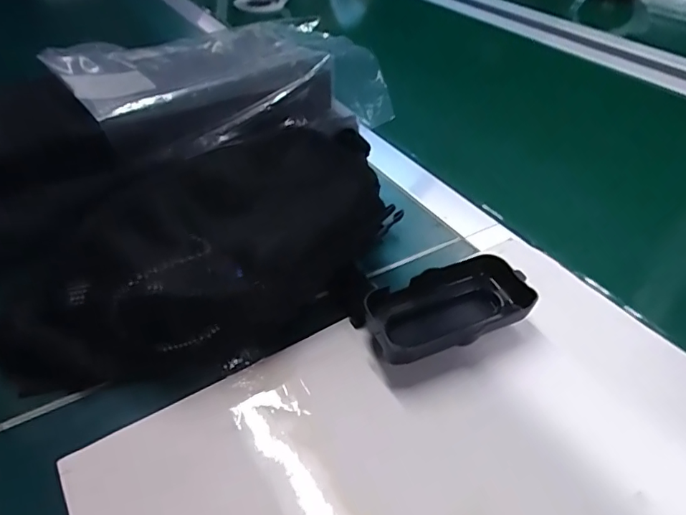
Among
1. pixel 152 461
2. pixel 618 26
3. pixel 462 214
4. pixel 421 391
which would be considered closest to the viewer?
pixel 152 461

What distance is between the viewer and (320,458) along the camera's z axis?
0.27 m

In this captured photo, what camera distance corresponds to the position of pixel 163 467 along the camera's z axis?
0.27 metres

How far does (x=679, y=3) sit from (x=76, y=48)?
3.776ft

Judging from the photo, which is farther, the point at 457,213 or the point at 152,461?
the point at 457,213

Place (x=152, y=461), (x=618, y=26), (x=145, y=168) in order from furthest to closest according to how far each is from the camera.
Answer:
(x=618, y=26)
(x=145, y=168)
(x=152, y=461)

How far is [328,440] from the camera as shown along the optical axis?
0.912 ft

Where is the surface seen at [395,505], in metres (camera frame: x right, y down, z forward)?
(0.026, 0.125, 0.256)

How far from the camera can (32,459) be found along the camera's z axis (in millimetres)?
272

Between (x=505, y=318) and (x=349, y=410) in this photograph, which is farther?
(x=505, y=318)

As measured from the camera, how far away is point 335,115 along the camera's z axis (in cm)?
45.6

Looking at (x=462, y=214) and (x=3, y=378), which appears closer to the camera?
(x=3, y=378)

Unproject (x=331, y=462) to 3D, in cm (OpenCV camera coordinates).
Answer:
(-0.6, 10.9, 26.9)

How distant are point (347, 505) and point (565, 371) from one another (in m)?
0.16

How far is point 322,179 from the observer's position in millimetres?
385

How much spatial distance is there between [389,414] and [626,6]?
1.07 metres

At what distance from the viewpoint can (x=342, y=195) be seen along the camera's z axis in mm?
388

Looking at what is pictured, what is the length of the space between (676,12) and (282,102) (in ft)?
3.47

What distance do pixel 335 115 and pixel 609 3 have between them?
2.795 feet

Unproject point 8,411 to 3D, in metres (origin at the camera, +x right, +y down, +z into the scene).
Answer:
(-0.191, 0.088, 0.291)

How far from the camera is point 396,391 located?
0.30 m

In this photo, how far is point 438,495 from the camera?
0.26 meters

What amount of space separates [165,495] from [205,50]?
40.0 centimetres
